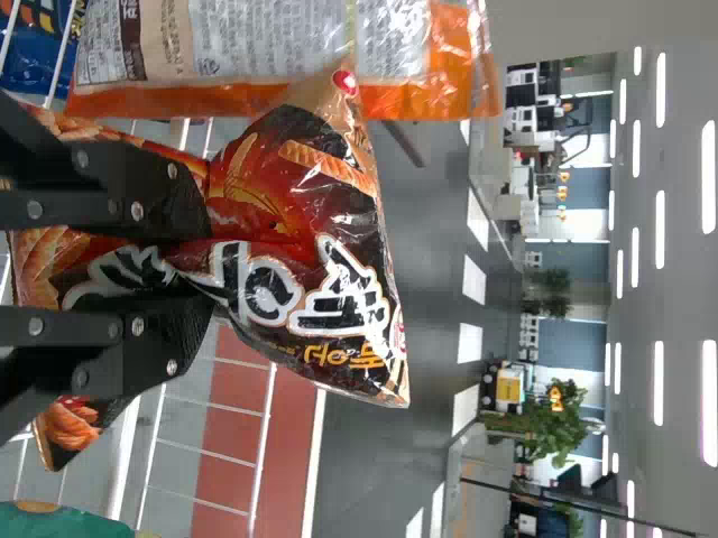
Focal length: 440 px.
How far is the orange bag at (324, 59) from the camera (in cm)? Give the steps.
True size ≈ 20.2 cm
Edge pixels: (76, 59), (493, 59)
Size in the image = 493 - 76 = 417 px
Depth = focal length · true size / size in the image = 440 · 20.2 / 417 = 21.3 cm
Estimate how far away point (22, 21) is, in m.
0.26
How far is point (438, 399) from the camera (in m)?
4.61
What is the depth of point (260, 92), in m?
0.21
